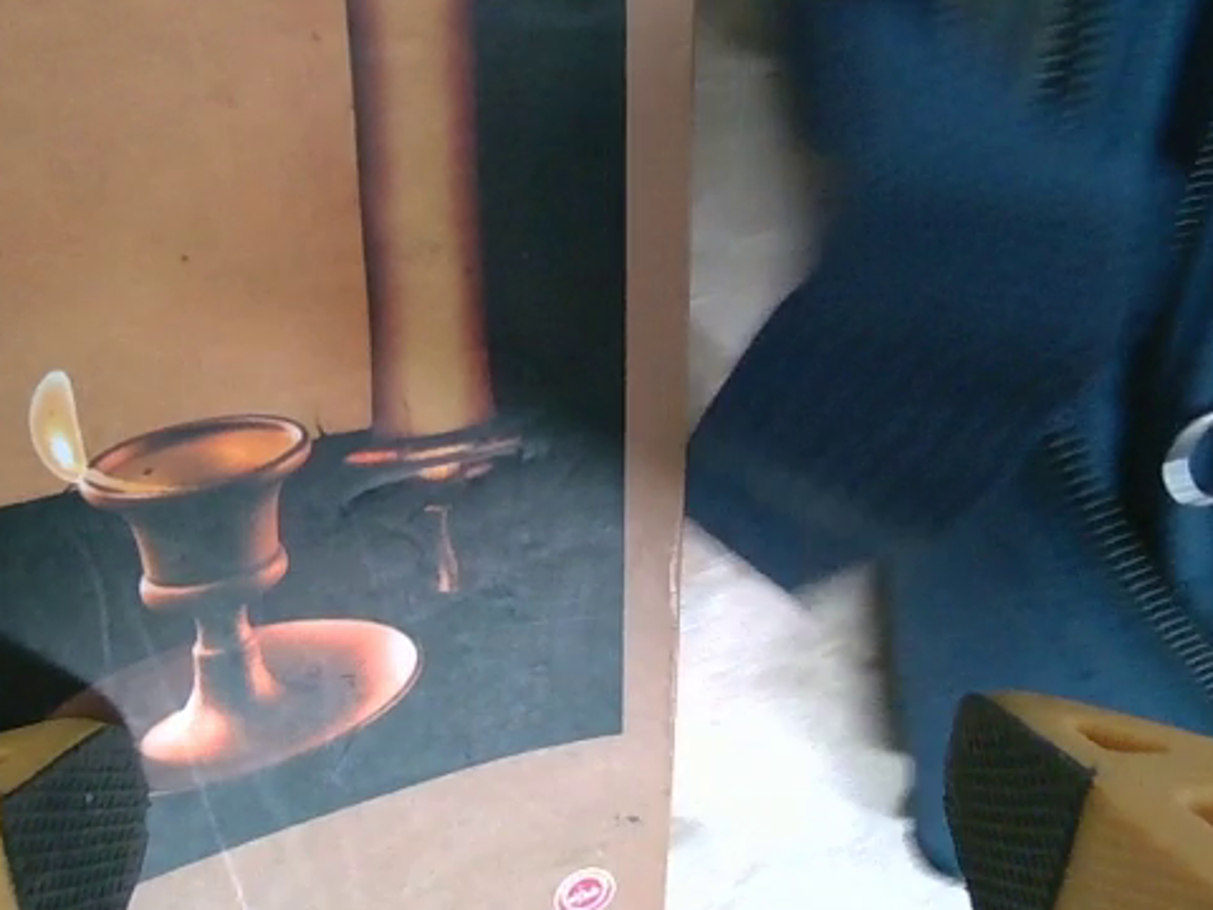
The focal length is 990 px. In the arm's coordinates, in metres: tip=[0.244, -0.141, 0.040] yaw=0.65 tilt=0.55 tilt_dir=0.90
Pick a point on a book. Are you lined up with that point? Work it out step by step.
Book: at (226, 165)
Spot straight below the gripper: (453, 660)
Gap right in the picture ≈ -0.019 m
Gap up in the picture ≈ 0.055 m
Picture right, in the arm's axes = (cos(yaw), sin(yaw)) = (cos(0.65), sin(0.65)) = (0.796, 0.605)
Picture up, in the arm's axes = (-sin(yaw), cos(yaw)) = (-0.605, 0.796)
Move = gap right × picture right + gap up × picture up = -0.019 × (0.796, 0.605) + 0.055 × (-0.605, 0.796) = (-0.048, 0.032) m
Goal = tip + move = (0.244, -0.141) + (-0.048, 0.032) = (0.196, -0.109) m
Distance to move = √((-0.048)² + 0.032²) = 0.058 m
Lined up (within 0.02 m)? 0.058 ≥ 0.02, so no
